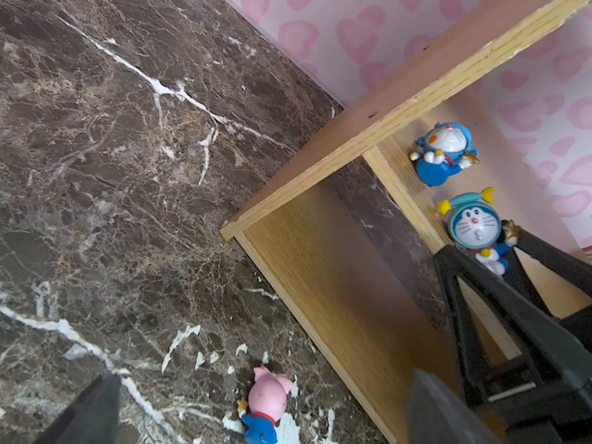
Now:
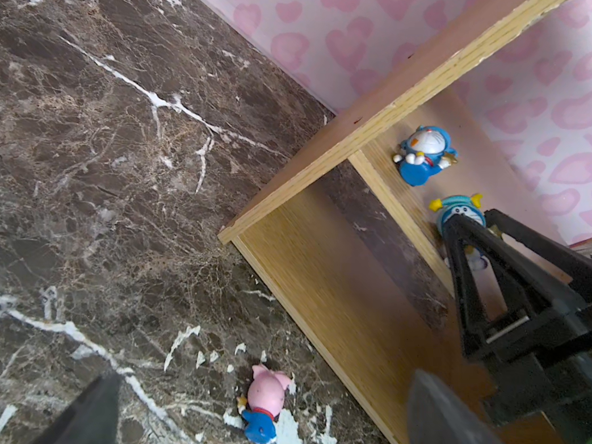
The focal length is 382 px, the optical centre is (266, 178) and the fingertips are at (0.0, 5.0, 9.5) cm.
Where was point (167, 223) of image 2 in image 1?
[168, 217]
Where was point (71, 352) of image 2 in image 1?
[64, 352]
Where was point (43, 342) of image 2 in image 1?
[34, 341]
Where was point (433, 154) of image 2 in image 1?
[453, 152]
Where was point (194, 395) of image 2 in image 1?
[193, 398]
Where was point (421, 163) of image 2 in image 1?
[440, 162]
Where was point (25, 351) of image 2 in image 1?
[15, 351]
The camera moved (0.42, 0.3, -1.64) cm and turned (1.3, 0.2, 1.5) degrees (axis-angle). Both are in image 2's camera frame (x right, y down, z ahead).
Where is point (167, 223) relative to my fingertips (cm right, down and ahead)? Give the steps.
In image 1: (168, 217)
Lens distortion: small
With the camera's turn undone = (168, 217) rotated by (-1.3, -0.2, -1.5) degrees = (167, 228)
Shift in y = 228 - 223 = 5 px, too small to triangulate
Depth ≈ 34.1 cm
Right of the camera ≈ -8.8 cm
Down from the camera ≈ 3.8 cm
Offset = (right, down, depth) - fingertips = (-8.8, 3.8, 34.1) - (0.0, 5.0, 9.5) = (-8.8, -1.2, 24.6) cm
Is that point where the fingertips would close? no
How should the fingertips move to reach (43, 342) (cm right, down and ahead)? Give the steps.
In image 1: (34, 341)
Lens distortion: small
With the camera's turn undone = (34, 341) rotated by (-1.3, -0.2, -1.5) degrees = (34, 358)
Shift in y = 358 - 342 = 16 px
Pixels from centre = 358 - 178 = 180 px
Depth = (focal length · move down - pixels from centre · move ahead) / shift = (382 · 0.3 - 180 · (-1.64)) / 16 = (114.6 - (-295.2)) / 16 = 409.8 / 16 = 25.6 cm
Right of the camera ≈ -14.9 cm
Down from the camera ≈ 10.3 cm
Offset = (right, down, depth) - fingertips = (-14.9, 10.3, 25.6) - (0.0, 5.0, 9.5) = (-14.9, 5.3, 16.1) cm
Is that point where the fingertips would close? no
